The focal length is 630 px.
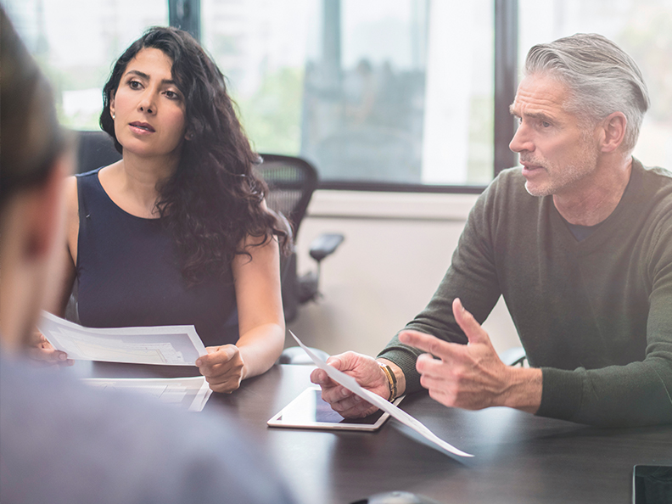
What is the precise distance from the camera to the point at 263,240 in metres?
1.44

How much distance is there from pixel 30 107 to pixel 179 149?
1.19 metres

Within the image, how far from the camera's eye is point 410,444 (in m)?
0.85

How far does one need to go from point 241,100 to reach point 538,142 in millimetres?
2327

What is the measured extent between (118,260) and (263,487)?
1.24m

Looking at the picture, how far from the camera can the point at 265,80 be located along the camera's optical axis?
334 centimetres

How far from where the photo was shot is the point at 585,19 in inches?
121

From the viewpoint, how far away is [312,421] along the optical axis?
0.94 m

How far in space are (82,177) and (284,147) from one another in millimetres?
1946

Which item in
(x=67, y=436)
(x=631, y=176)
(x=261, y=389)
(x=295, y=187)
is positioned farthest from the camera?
(x=295, y=187)

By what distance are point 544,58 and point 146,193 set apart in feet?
3.07

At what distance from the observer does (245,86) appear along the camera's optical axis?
132 inches

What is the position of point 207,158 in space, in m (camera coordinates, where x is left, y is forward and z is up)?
(0.30, 1.48, 0.22)

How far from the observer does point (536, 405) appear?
92 centimetres

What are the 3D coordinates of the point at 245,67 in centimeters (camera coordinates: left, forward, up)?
(48, 334, 98)

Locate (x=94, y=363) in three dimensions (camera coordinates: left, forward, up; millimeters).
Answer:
(448, 1172, -207)

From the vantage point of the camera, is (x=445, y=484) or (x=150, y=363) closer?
(x=445, y=484)

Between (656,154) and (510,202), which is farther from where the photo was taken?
(656,154)

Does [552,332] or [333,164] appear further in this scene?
[333,164]

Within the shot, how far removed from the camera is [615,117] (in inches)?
51.3

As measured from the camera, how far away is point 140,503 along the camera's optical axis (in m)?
0.23

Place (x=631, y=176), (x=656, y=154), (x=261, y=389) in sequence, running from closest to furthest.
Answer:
(x=261, y=389)
(x=631, y=176)
(x=656, y=154)

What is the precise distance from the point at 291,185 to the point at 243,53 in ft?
4.34
